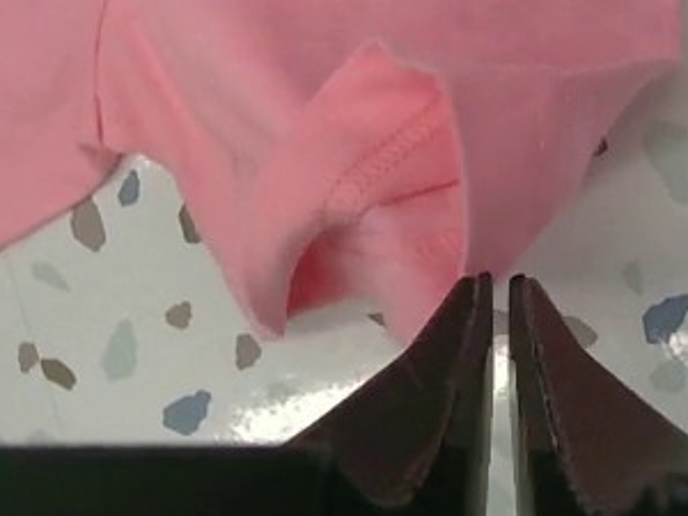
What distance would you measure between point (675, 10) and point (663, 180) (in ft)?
0.137

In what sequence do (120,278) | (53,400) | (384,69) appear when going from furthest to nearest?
(53,400), (120,278), (384,69)

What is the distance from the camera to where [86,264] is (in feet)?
0.977

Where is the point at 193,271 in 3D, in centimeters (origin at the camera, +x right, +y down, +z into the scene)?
(-4.3, 0.4, 28.1)

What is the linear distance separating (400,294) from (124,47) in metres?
0.114

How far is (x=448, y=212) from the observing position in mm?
203

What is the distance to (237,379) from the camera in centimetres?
28.1

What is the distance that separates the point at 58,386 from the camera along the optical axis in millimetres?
311

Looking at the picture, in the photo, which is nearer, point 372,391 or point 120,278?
point 372,391

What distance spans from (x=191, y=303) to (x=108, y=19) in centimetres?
8.7

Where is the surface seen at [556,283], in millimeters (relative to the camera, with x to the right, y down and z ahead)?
(55, 7, 232)

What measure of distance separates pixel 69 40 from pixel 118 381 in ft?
0.347

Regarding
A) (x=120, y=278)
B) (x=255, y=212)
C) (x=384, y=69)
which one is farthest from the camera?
(x=120, y=278)

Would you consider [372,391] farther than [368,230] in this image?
No

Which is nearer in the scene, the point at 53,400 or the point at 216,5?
the point at 216,5

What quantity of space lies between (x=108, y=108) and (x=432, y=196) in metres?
0.117

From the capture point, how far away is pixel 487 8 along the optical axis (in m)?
0.220

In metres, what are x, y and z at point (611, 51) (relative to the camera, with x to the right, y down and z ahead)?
(0.064, -0.050, 0.208)

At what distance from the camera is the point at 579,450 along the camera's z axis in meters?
0.080

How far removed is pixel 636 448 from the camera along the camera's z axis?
0.078 meters

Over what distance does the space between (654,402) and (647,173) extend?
13.9 centimetres

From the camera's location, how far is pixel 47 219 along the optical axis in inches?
11.87

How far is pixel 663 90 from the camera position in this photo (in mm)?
211
